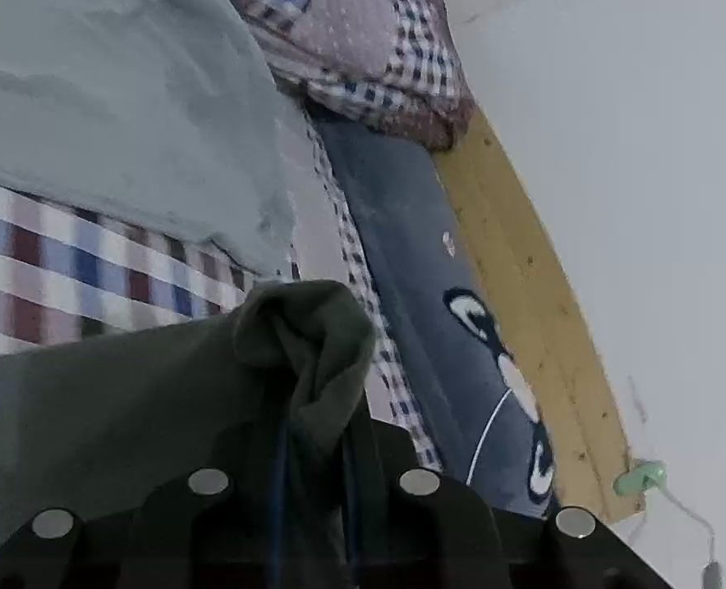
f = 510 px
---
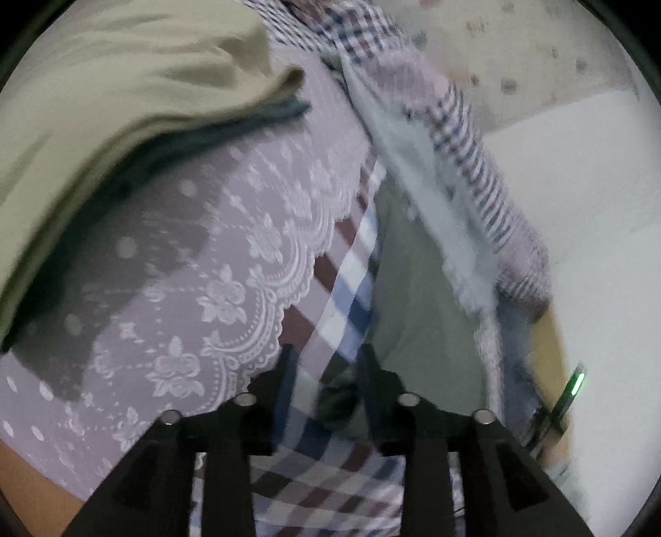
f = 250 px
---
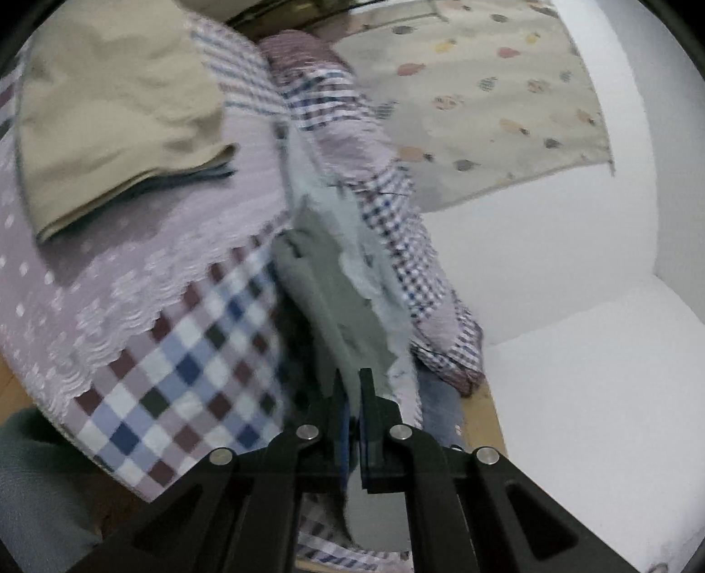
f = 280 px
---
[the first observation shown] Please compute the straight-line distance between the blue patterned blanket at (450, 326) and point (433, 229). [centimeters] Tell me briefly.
Straight line: 24.1 centimetres.

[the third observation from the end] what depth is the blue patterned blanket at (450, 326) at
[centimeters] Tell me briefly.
94.1 centimetres.

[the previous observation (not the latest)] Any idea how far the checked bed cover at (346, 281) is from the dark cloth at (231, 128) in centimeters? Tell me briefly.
Straight line: 13.3 centimetres.

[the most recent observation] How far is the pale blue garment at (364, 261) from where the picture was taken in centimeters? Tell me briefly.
93.7 centimetres from the camera.

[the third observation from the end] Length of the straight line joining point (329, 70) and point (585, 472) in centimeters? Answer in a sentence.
They're about 103.1 centimetres apart.

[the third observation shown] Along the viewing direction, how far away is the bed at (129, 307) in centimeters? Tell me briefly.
About 17.5 centimetres.

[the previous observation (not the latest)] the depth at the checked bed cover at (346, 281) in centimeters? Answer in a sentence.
The camera is 19.0 centimetres from the checked bed cover at (346, 281).

